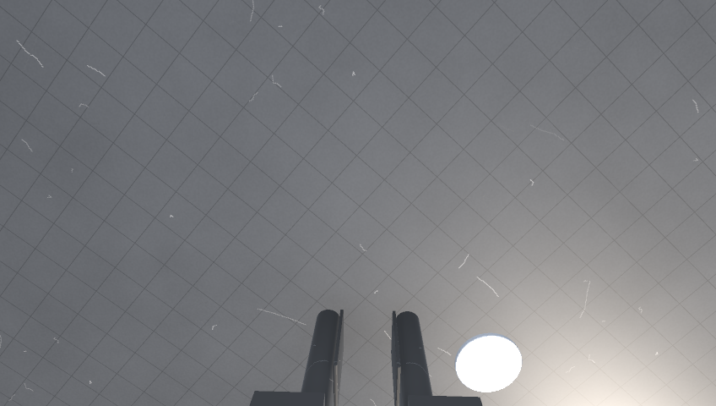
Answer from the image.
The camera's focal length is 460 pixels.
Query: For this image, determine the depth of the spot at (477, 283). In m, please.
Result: 0.167 m
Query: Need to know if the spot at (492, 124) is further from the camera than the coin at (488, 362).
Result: nope
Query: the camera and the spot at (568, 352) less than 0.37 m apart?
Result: yep
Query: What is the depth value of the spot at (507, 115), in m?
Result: 0.149 m
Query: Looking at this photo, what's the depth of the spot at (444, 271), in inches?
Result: 6.5 in
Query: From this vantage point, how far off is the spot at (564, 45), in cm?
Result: 14.3 cm
